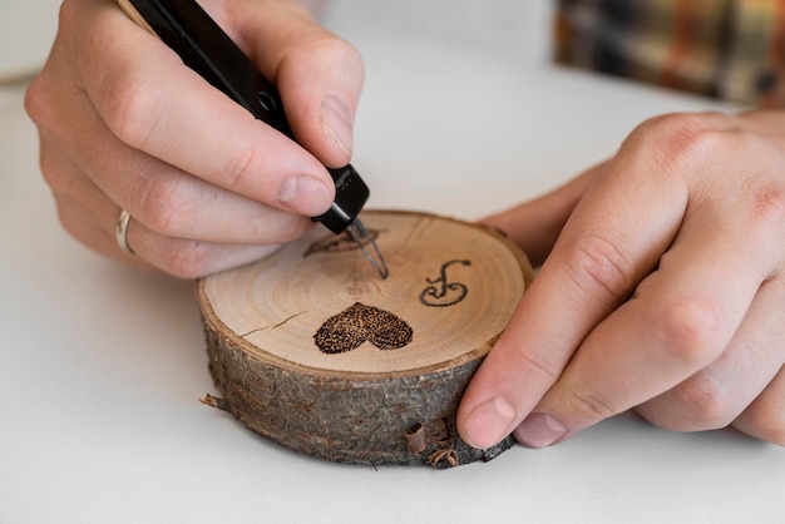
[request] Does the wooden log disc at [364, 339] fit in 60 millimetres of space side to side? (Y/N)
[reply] N.
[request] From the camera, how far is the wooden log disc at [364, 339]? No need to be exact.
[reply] Approximately 41 centimetres.
